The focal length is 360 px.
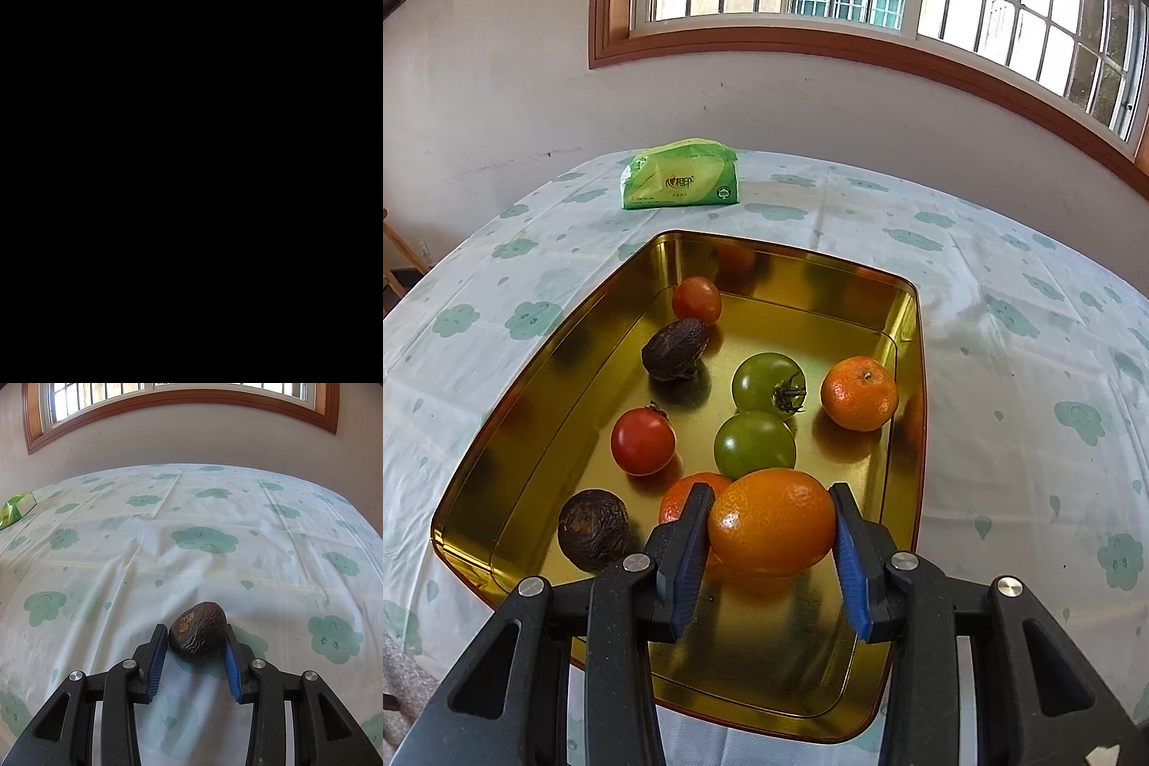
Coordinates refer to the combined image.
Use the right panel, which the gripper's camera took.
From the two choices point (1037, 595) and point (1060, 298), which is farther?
point (1060, 298)

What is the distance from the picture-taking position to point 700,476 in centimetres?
14.3

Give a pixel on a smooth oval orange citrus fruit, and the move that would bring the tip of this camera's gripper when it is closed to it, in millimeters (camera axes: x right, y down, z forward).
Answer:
[773,522], offset (0, -5, -39)

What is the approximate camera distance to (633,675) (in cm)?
4.1

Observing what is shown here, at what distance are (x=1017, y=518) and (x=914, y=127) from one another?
80.4 cm

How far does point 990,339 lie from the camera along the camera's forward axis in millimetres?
260

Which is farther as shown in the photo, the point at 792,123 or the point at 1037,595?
the point at 792,123

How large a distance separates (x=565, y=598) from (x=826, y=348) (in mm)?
202

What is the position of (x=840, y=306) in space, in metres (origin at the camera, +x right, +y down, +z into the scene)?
(0.050, -0.052, 0.239)

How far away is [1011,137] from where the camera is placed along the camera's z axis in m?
0.54

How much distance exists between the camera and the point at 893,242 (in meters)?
0.35

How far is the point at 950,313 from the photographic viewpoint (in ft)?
0.91

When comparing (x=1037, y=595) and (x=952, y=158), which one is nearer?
(x=1037, y=595)

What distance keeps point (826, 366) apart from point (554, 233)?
1.102 ft

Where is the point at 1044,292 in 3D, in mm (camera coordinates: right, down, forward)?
(340, -117, 340)

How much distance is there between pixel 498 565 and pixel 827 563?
0.16m

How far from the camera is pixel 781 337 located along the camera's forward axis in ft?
0.77

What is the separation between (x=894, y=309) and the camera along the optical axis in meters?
0.23
